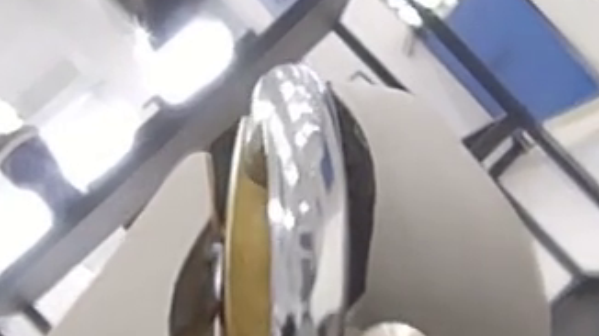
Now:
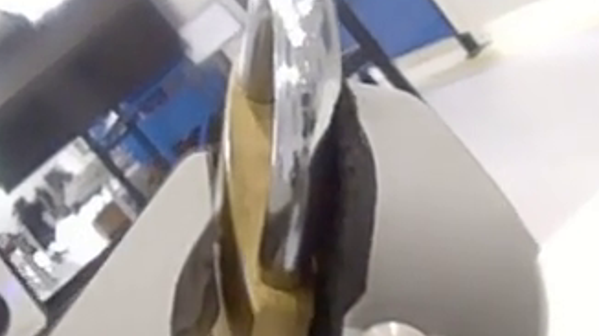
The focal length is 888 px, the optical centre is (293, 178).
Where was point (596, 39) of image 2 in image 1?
out of view
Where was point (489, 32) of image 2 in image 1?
out of view
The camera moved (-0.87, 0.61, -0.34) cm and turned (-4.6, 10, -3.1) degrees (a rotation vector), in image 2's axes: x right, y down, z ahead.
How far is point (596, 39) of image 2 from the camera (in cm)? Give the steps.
Match in image 1: out of view, so can't triangulate
Depth ≈ 346.8 cm
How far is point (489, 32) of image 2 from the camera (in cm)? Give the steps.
Match in image 1: out of view, so can't triangulate
Depth ≈ 446.0 cm
